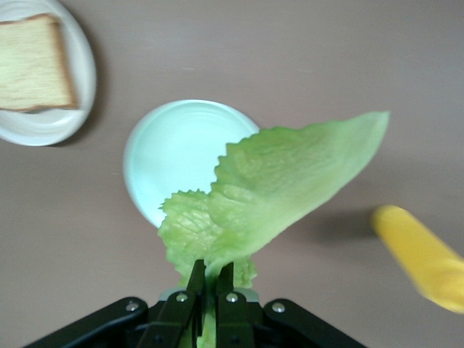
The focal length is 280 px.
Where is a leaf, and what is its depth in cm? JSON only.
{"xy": [283, 182], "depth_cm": 15.0}
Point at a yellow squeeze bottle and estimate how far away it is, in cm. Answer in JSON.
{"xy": [420, 257], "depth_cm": 28.0}
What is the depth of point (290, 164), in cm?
15.0
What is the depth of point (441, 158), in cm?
35.7
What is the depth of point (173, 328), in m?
0.092
